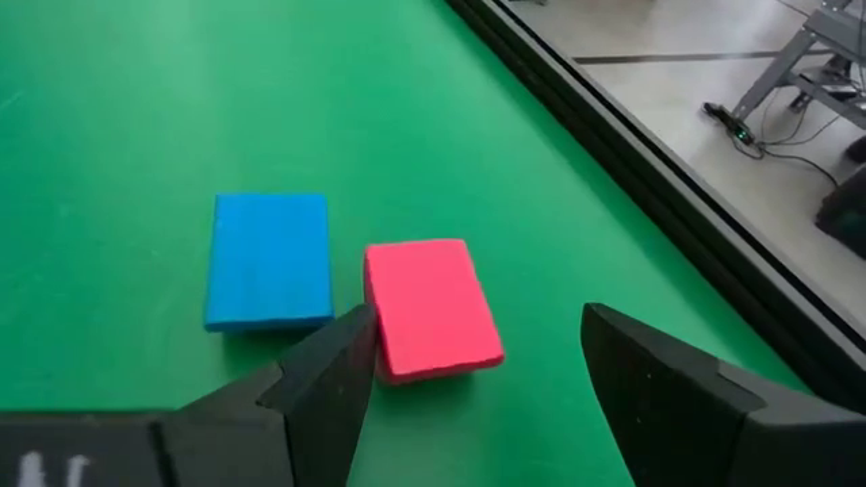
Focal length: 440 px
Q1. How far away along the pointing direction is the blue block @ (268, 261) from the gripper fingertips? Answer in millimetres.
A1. 8 millimetres from the fingertips.

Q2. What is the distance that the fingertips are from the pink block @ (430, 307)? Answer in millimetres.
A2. The fingertips are 12 millimetres from the pink block @ (430, 307).

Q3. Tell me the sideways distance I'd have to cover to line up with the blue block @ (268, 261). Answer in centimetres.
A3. Best guess: 5.3 centimetres to the left.

